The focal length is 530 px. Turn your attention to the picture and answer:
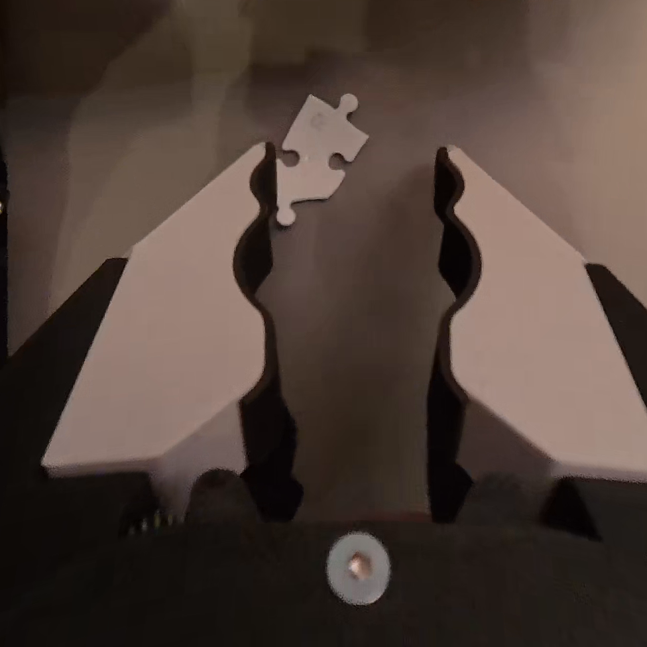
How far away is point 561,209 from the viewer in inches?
5.76

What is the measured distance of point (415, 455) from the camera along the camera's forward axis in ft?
0.537

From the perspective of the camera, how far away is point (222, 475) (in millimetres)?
67

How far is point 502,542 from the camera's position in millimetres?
57

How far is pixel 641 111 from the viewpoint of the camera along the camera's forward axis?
0.452 ft

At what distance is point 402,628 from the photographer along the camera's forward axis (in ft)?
0.173

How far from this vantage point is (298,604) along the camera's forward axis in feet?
0.179

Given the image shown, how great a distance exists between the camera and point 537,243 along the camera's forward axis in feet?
0.309

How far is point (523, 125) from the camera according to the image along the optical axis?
5.72 inches
